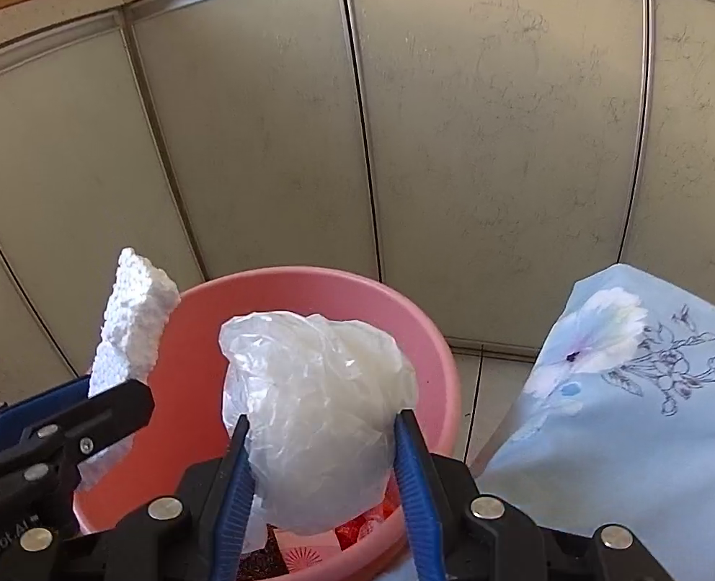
Question: How far away from the viewer does the spot at pixel column 551, row 555 sit in cm? Tell me briefly.
Answer: Maybe 6.5 centimeters.

Question: please estimate depth for the spot at pixel column 602, row 28
(in cm) Answer in a sentence.
Answer: It's about 41.8 centimeters away.

Question: For this image, determine the depth of the spot at pixel column 569, row 318. (in cm) Tell me briefly.
Answer: Roughly 26.9 centimeters from the viewpoint.

Question: Work out how far the spot at pixel column 643, row 375 is from the camera's viewpoint. (in cm) Tell me briefly.
Answer: Looks like 19.5 centimeters.

Question: distance from camera to the spot at pixel column 533, row 194 in cm? Tell me briefly.
Answer: Roughly 59.3 centimeters.

Question: the depth at the spot at pixel column 259, row 150 in cm? Answer in a sentence.
Answer: Its depth is about 67.9 centimeters.

Question: Estimate the distance that separates the spot at pixel column 643, row 375 and the spot at pixel column 533, row 194. (in cm) Tell me briefly.
Answer: approx 44.9 centimeters

Question: Compute the depth of the spot at pixel column 223, row 486 in camera coordinates. (in cm) Tell me briefly.
Answer: Close to 8.2 centimeters.

